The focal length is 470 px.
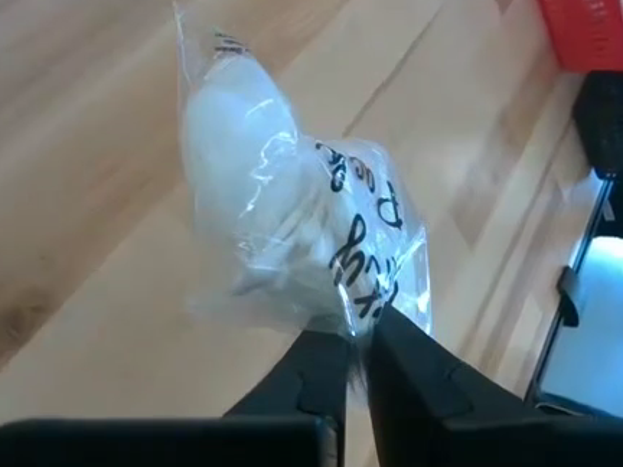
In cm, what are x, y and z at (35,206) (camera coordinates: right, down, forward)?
(-9.0, -0.9, 15.3)

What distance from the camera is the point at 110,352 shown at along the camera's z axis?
0.554 feet

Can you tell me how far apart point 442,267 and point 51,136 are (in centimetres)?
22.9

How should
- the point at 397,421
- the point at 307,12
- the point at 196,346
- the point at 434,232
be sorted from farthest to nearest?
the point at 434,232 → the point at 307,12 → the point at 196,346 → the point at 397,421

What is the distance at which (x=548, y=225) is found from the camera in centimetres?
40.0

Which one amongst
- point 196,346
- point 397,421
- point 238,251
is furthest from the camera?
point 196,346

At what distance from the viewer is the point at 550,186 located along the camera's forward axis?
40.1 cm

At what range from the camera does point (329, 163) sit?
10.7 cm

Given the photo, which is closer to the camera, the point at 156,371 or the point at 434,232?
the point at 156,371

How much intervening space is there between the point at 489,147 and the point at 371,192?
0.254m

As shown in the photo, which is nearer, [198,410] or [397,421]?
[397,421]

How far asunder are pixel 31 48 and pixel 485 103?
280 mm

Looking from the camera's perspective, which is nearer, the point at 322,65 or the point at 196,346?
the point at 196,346

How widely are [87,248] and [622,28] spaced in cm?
40.3

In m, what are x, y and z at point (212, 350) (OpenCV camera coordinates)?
(-0.041, 0.049, 0.196)

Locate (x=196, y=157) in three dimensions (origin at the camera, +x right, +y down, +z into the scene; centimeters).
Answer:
(-2.5, -1.7, 10.3)

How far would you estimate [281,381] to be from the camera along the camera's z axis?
0.067 m

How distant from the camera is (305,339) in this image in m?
0.083

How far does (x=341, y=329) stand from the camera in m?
0.088

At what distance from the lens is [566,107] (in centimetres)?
42.0

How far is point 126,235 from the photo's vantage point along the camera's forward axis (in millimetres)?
172

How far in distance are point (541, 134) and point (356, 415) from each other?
28.3 cm

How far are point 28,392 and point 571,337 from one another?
1.484ft
